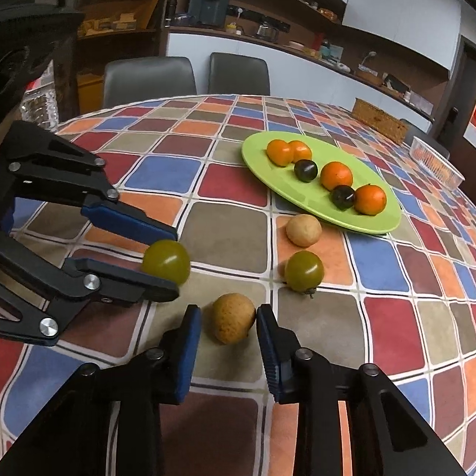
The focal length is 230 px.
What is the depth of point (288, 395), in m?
0.063
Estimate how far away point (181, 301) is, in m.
0.137
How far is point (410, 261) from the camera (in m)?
0.199
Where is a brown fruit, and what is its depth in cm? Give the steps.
Pixel: (233, 318)
Edge pixels: (233, 292), (233, 344)
Span in the image = 344 − 292 = 52 px
Real span ≈ 2.7 cm
Depth = focal length × real span ÷ span in the image = 230 × 2.7 ÷ 52 = 11.9 cm
